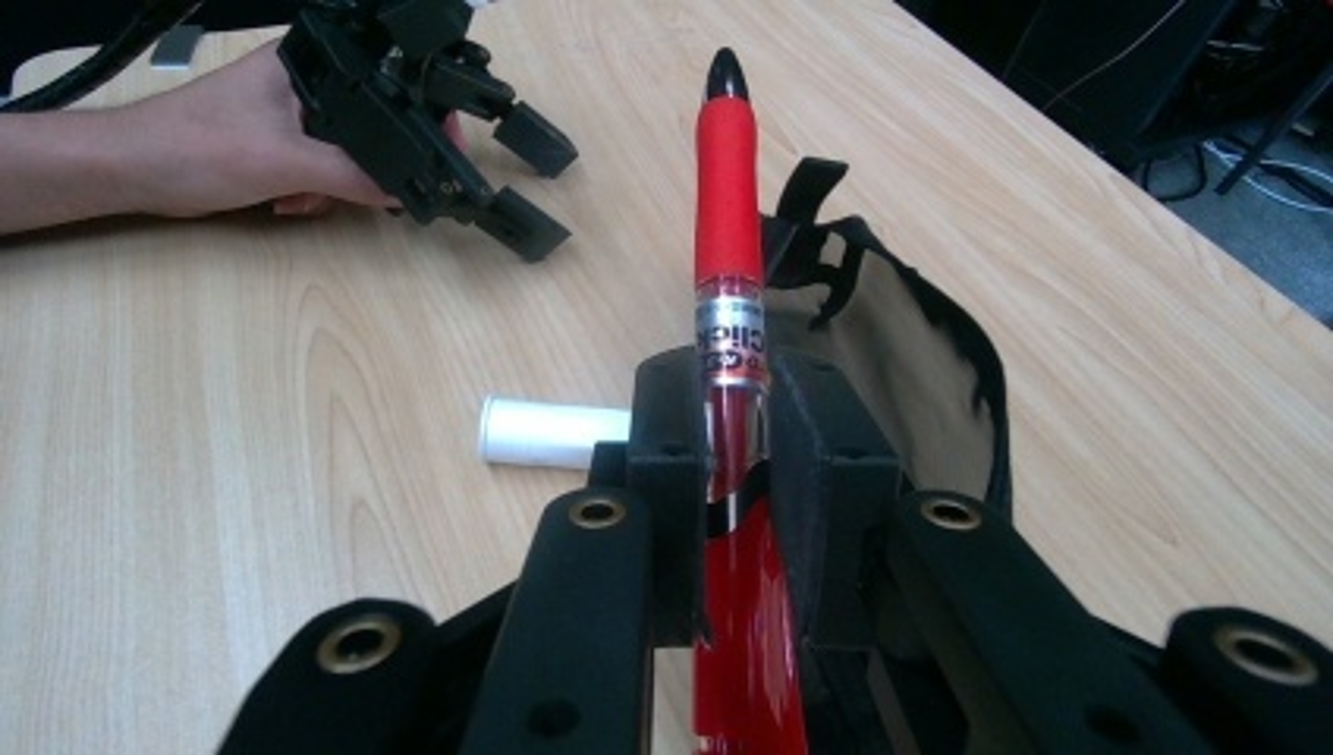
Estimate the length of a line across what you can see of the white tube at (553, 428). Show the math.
Physical span ~ 2.4 cm
Opposite edges: (550, 468), (555, 405)
Span in the image = sqrt((555 - 550)**2 + (468 - 405)**2) = 63 px
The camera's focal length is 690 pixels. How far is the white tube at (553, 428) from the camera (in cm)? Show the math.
Depth = focal length * physical span / span in the image = 690 * 2.4 / 63 = 26.3 cm
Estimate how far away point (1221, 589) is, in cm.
26.1
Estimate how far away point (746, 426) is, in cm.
11.5
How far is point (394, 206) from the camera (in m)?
0.303
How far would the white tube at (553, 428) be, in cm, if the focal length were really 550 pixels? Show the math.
Depth = focal length * physical span / span in the image = 550 * 2.4 / 63 = 21.0 cm
